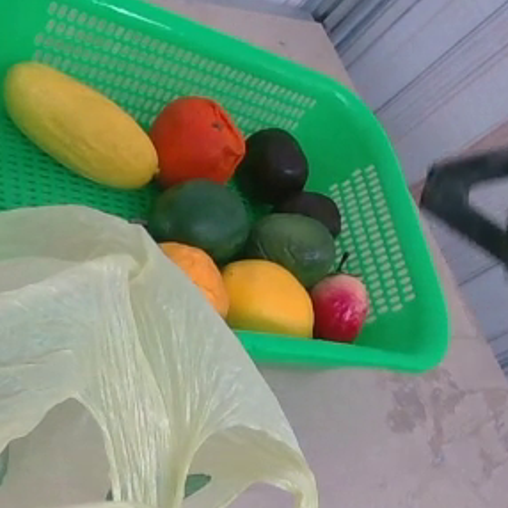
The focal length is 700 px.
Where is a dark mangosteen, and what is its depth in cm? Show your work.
Location: (272, 162)
Edge pixels: (256, 134), (287, 198)
Apparent size = sqrt((287 - 256)^2 + (198 - 134)^2) = 71 px
True size: about 6.0 cm
Depth = focal length * true size / apparent size = 700 * 6.0 / 71 = 59.2 cm
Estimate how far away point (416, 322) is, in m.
0.538
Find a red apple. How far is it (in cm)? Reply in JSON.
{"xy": [341, 304], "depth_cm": 53.9}
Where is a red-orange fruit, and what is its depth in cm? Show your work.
Location: (199, 139)
Edge pixels: (153, 142), (244, 139)
Apparent size = sqrt((244 - 153)^2 + (142 - 139)^2) = 91 px
True size: about 6.9 cm
Depth = focal length * true size / apparent size = 700 * 6.9 / 91 = 53.1 cm
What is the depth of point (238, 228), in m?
0.497
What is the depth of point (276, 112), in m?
0.585
